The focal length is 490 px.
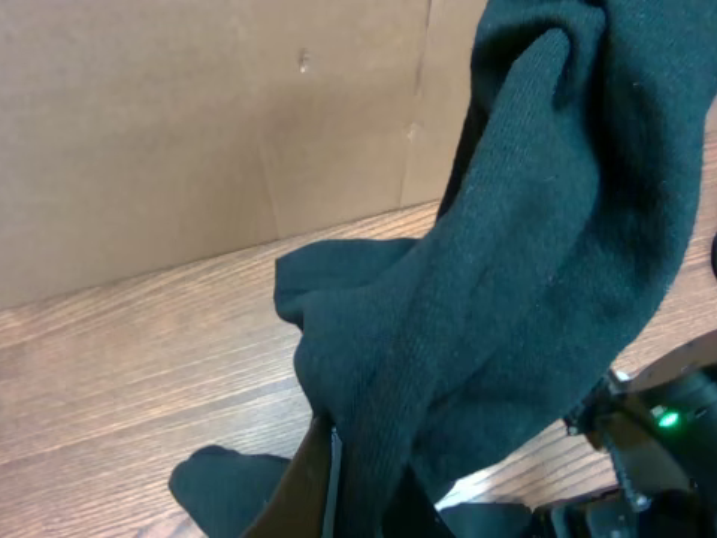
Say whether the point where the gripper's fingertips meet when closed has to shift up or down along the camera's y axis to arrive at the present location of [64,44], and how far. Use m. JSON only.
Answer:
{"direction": "up", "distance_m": 0.170}

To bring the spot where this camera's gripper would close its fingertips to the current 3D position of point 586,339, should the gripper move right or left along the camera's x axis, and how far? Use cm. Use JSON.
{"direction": "right", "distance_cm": 5.6}

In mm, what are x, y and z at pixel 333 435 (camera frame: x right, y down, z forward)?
(-4, 29, 83)

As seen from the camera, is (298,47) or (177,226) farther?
(177,226)

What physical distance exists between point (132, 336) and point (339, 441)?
48.0 cm

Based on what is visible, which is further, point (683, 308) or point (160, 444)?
point (683, 308)

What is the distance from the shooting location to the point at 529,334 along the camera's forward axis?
117mm

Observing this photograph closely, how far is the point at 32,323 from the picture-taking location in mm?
507

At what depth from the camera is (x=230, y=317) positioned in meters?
0.513

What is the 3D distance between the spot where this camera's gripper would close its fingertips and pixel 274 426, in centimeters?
38.8

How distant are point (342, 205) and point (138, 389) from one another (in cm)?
28.2

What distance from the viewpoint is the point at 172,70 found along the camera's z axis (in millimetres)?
327

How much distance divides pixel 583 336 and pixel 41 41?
12.98 inches

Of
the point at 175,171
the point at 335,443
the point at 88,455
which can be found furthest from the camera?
the point at 88,455

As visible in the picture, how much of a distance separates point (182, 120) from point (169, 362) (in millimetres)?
247

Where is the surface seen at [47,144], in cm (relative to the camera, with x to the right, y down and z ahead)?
(-22.5, -9.0, 34.6)

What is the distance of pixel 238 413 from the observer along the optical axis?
46.4 centimetres

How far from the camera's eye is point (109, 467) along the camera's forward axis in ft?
1.435

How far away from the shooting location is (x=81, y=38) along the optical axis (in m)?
0.288

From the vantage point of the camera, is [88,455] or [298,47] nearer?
[298,47]

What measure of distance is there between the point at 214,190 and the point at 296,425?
233 mm

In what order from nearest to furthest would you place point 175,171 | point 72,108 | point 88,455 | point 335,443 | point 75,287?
point 335,443, point 72,108, point 175,171, point 88,455, point 75,287

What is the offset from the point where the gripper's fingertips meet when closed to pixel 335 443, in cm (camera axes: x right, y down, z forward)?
(-0.2, -0.5, -1.5)

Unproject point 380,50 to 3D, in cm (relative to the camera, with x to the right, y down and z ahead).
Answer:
(1.6, -16.7, 36.9)

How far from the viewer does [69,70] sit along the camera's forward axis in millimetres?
303

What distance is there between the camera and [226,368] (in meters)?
0.486

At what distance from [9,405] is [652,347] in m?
0.646
